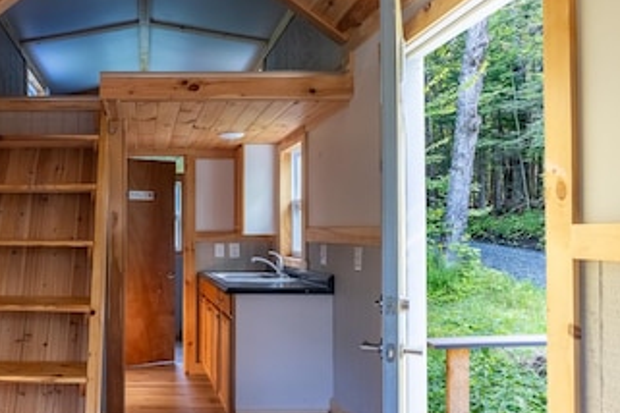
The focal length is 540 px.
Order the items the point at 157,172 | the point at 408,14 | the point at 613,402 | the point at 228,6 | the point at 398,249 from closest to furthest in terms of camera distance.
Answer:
1. the point at 613,402
2. the point at 398,249
3. the point at 408,14
4. the point at 228,6
5. the point at 157,172

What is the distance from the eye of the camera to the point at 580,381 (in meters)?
1.59

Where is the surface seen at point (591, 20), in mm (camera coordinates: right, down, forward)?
(694, -474, 1604)

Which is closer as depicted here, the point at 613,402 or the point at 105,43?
the point at 613,402

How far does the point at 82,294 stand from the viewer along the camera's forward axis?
8.97 ft

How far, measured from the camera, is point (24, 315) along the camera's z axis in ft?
8.60

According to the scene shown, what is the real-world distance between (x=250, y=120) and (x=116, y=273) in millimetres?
1411

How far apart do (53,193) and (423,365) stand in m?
2.21

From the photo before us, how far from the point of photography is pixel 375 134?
287 cm

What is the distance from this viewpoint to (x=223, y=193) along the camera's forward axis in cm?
519

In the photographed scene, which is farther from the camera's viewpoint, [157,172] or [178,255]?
[178,255]

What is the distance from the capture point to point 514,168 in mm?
6271

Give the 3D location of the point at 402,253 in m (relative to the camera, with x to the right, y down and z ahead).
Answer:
(0.28, 0.16, 1.87)

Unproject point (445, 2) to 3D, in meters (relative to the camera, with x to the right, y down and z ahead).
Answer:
(0.50, -0.80, 2.34)

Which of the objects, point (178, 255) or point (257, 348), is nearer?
point (257, 348)

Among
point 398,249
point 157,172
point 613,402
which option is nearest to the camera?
point 613,402

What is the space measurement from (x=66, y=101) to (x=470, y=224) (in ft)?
14.3

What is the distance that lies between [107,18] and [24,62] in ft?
3.17

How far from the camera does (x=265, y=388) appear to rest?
11.0 feet

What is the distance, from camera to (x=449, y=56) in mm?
6194

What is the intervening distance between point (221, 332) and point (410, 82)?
7.26ft

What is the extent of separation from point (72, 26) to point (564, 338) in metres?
4.63

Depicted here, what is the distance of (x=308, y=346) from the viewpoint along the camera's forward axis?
3446 millimetres
